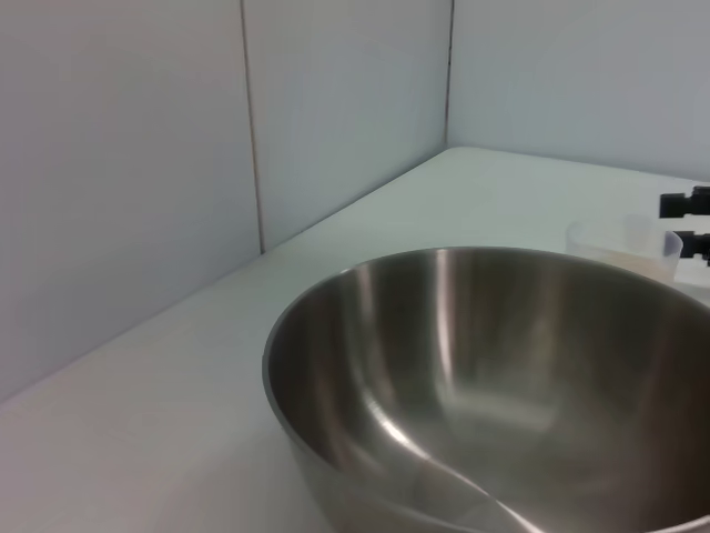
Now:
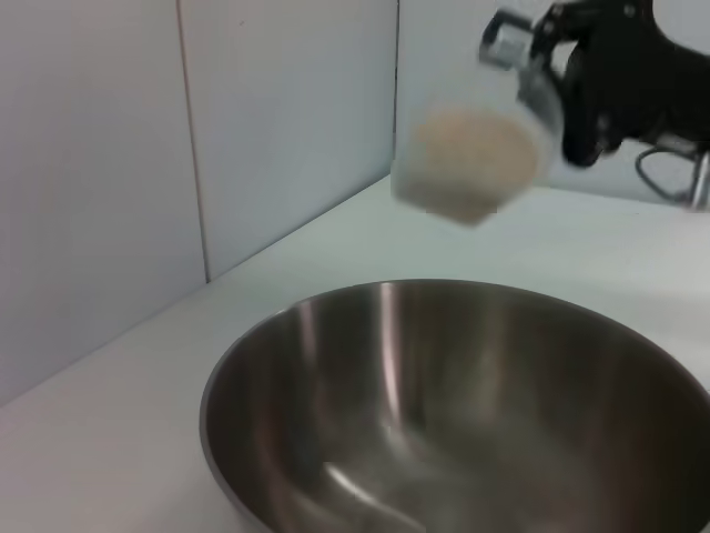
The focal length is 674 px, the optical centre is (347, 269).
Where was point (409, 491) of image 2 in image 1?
[462, 449]
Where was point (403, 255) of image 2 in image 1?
[454, 231]
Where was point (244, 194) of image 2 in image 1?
[300, 167]
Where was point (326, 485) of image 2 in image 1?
[382, 439]
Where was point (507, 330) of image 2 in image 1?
[562, 298]
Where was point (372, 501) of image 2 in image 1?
[425, 457]
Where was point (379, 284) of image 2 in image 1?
[436, 250]
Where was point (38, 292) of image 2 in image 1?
[109, 252]
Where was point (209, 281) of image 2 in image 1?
[263, 252]
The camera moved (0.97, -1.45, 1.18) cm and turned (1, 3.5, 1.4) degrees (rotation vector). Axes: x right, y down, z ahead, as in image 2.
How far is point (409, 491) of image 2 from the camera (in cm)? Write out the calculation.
Same point in image 1: (462, 449)
Lens distortion: small
Corrected for the turn = (462, 449) rotated by (-1, -3.5, -1.4) degrees = (425, 458)
Shift in y = 458 − 491 = -33 px
Pixels from centre = 458 − 269 = 189 px
Depth = (focal length × move down − pixels from centre × move ahead) ÷ shift = (674 × (-1.45) − 189 × 1.18) ÷ (-33) = (-977.3 − 223.02) ÷ (-33) = -1200.32 ÷ (-33) = 36.4 cm
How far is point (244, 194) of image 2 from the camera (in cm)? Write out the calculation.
Same point in image 1: (300, 167)
Lens distortion: small
Corrected for the turn = (300, 167) rotated by (-1, -3.5, -1.4) degrees = (256, 180)
Shift in y = 180 − 194 = -14 px
Pixels from centre = 180 − 269 = -89 px
Depth = (focal length × move down − pixels from centre × move ahead) ÷ shift = (674 × (-1.45) − (-89) × 1.18) ÷ (-14) = (-977.3 − (-105.02)) ÷ (-14) = -872.28 ÷ (-14) = 62.3 cm
